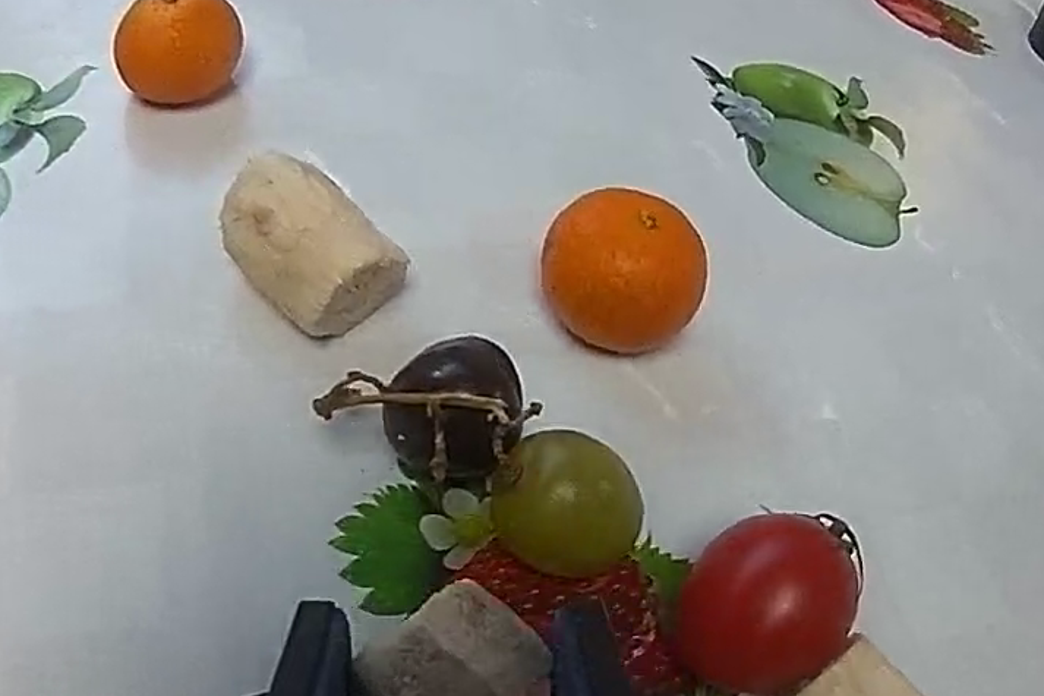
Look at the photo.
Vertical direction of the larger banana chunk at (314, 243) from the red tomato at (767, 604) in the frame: up
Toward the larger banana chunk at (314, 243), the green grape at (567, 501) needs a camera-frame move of 0.047m to the left, 0.048m up and 0.024m forward.
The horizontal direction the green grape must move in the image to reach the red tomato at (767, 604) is right.
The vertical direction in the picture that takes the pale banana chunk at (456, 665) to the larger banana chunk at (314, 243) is up.
